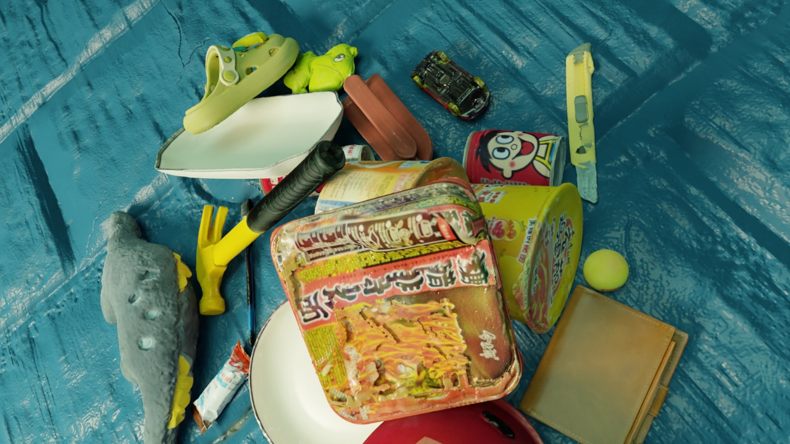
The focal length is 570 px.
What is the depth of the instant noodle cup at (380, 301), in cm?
45.5
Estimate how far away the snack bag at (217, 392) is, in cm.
65.1
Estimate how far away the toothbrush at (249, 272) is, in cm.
69.5
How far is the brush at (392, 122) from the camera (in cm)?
65.3
